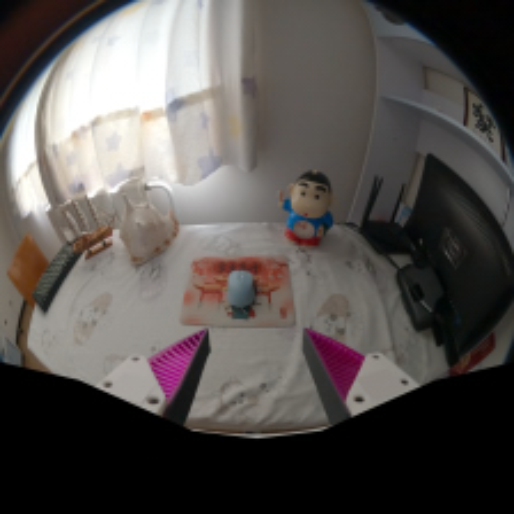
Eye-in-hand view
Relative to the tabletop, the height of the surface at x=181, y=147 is 24cm.
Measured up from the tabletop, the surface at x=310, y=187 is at 19cm.
